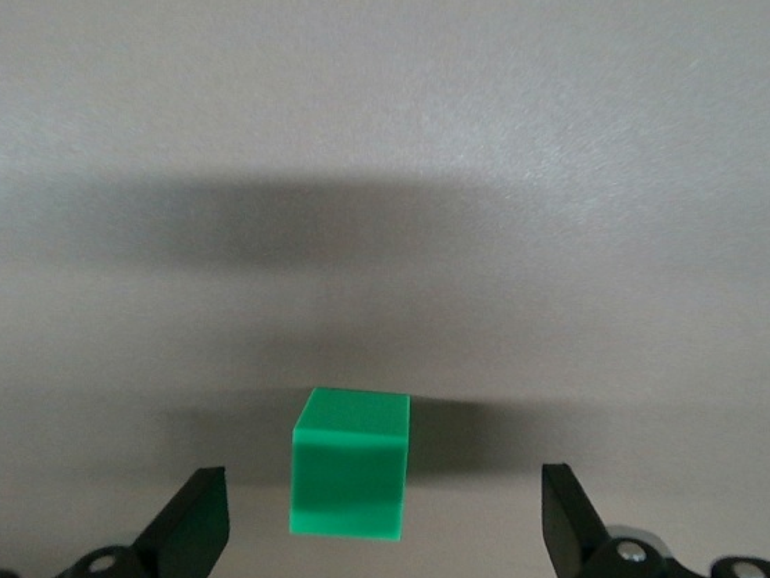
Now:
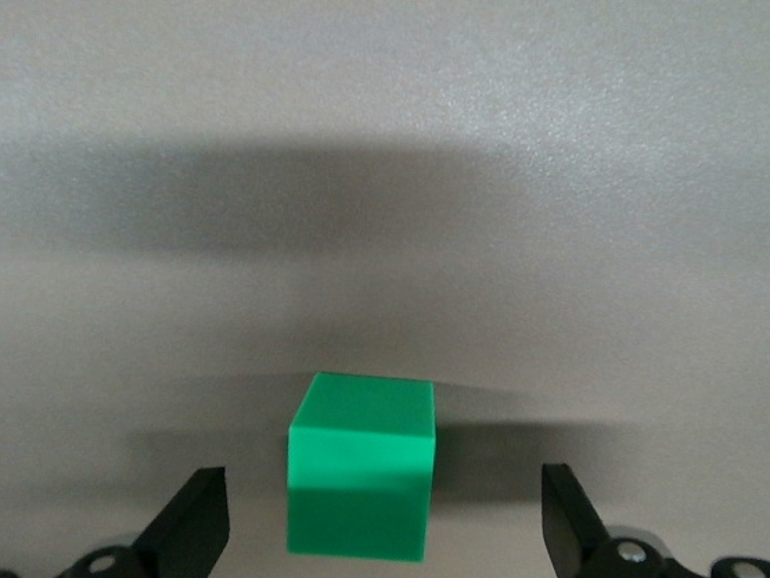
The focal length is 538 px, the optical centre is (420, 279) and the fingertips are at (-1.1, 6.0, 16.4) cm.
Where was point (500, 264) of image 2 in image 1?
[486, 280]
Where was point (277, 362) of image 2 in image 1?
[281, 365]
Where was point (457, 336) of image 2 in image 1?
[445, 340]
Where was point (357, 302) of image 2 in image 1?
[354, 315]
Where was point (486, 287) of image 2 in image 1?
[474, 300]
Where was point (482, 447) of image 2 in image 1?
[465, 425]
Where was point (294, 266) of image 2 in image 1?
[295, 284]
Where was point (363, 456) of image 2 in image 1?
[354, 452]
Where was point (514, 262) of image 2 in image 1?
[499, 279]
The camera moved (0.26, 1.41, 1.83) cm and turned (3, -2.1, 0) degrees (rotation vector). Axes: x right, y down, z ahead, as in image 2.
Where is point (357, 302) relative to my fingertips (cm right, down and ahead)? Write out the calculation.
Match in image 1: (354, 315)
Lens distortion: small
Corrected for the turn = (354, 315) rotated by (-3, 2.1, 0) degrees = (374, 343)
Parallax in y = 343 − 302 = 41 px
Pixels from centre = 343 − 279 = 64 px
Depth = (focal length × move down − pixels from centre × move ahead) / parallax = (538 × 1.41 − 64 × 1.83) / 41 = (758.58 − 117.12) / 41 = 641.46 / 41 = 15.6 cm
Right of the camera = (x − centre x) × depth / focal length = (357 − 420) × 15.6 / 538 = -1.8 cm
Down from the camera = (y − centre y) × depth / focal length = (302 − 279) × 15.6 / 538 = 0.7 cm
From the fingertips = (right, down, depth) − fingertips = (-1.8, 0.7, 15.6) − (-1.1, 6.0, 16.4) = (-0.7, -5.3, -0.8) cm
Is that point where the fingertips would close? no
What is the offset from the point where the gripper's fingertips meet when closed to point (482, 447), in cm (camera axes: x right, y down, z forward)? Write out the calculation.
Match in image 1: (465, 425)
Lens distortion: small
Corrected for the turn = (465, 425) rotated by (-3, 2.1, 0) degrees = (486, 456)
Parallax in y = 456 − 447 = 9 px, too small to triangulate
Depth by eye ≈ 16.0 cm
Right of the camera = (x − centre x) × depth / focal length = (482 − 420) × 16.0 / 538 = 1.8 cm
Down from the camera = (y − centre y) × depth / focal length = (447 − 279) × 16.0 / 538 = 5.0 cm
From the fingertips = (right, down, depth) − fingertips = (1.8, 5.0, 16.0) − (-1.1, 6.0, 16.4) = (2.9, -1.0, -0.4) cm
Is that point where the fingertips would close? maybe
